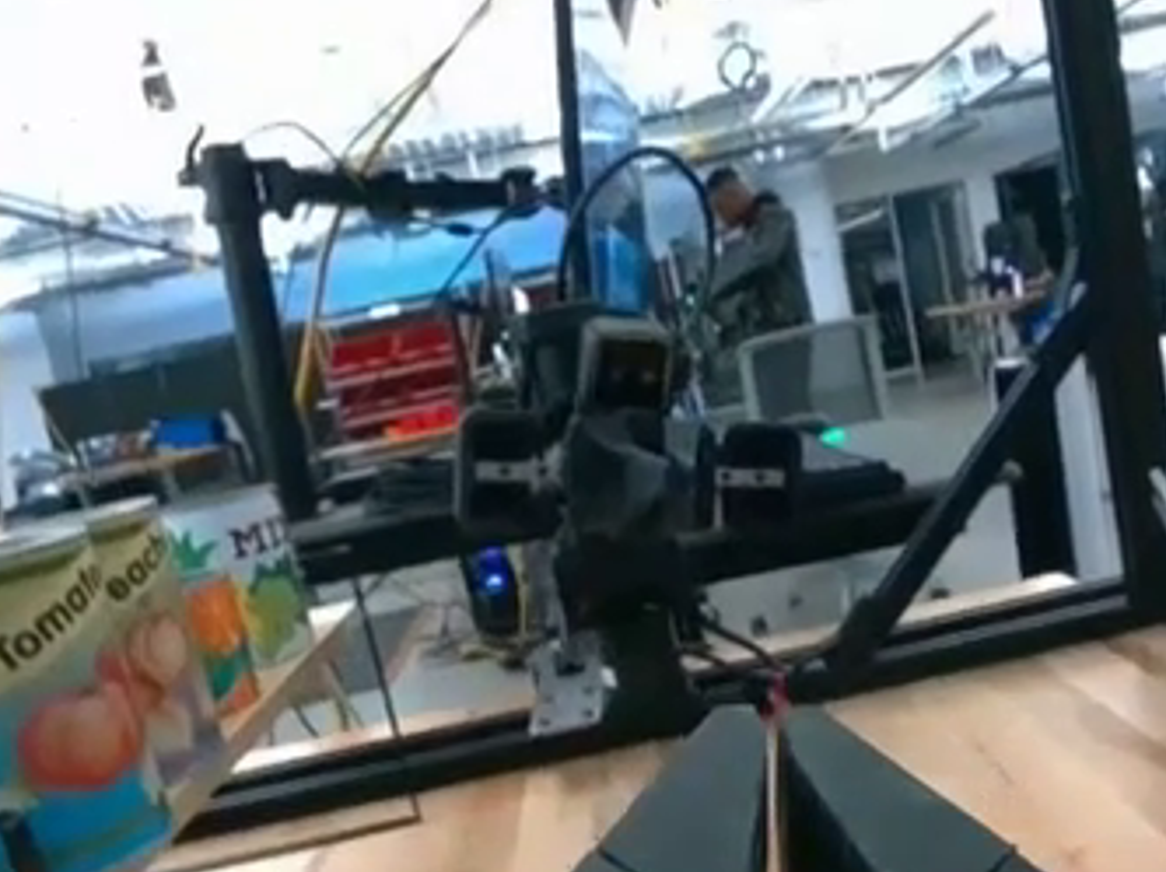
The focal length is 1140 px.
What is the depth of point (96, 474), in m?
4.498
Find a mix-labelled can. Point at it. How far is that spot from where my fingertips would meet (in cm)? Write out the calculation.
Where the fingertips would meet: pixel (769, 755), depth ~ 11.0 cm
Mix-labelled can: pixel (152, 611), depth ~ 40.1 cm
Ahead = object depth - fingertip depth = 40.1 - 11.0 = 29.1 cm
Right of the fingertips ~ -19.2 cm
Down from the fingertips ~ 0.0 cm
Straight-line distance = sqrt(ahead**2 + right**2 + down**2) = sqrt(29.1**2 + (-19.2)**2 + 0.0**2) = 34.9 cm
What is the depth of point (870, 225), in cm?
471.9
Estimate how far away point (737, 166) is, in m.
4.644
